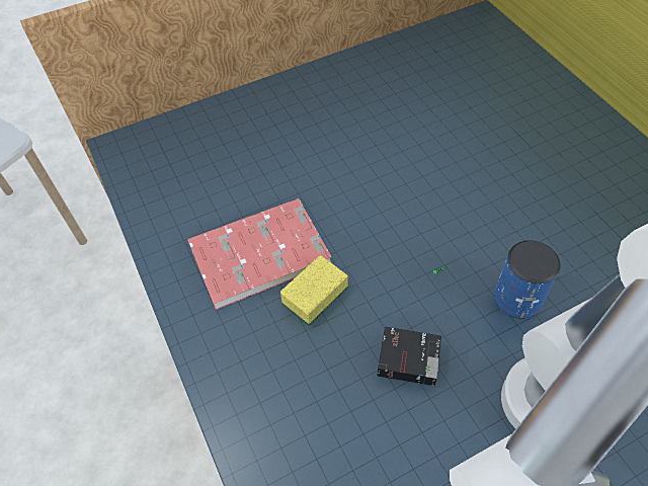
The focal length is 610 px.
What's the distance from my viewpoint to the box at column 409, row 355, in millimeters? No need to be exact. Answer in JSON.

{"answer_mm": 881}

the depth at the book at column 257, row 252, in millimeters? No need to be exact. Answer in JSON.

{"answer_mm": 1008}

Any idea how far the sponge at column 314, row 290 is from the point at column 257, row 86, in millimeters? No need to be exact. Answer in JSON.

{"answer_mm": 534}

Estimate the distance between the camera and the sponge at column 314, row 290. [millimeters] No need to be exact. Answer in JSON.

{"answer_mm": 939}

Please compare the can at column 527, row 278 and the point at column 196, row 14 and say which is nearer to the camera. Answer in JSON.

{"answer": "can at column 527, row 278"}

Of the point at column 537, row 302 and the point at column 257, row 86, which one is farther from the camera? Answer in JSON.

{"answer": "point at column 257, row 86"}

Could you work out the distance between the box at column 409, row 355 and the point at column 196, row 14, in millimeters? No need to be exact. Answer in JSON.

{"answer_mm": 713}

What's the camera depth reading for the point at column 539, row 275, in millimeters? No need to be exact. Answer in JSON.

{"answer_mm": 856}

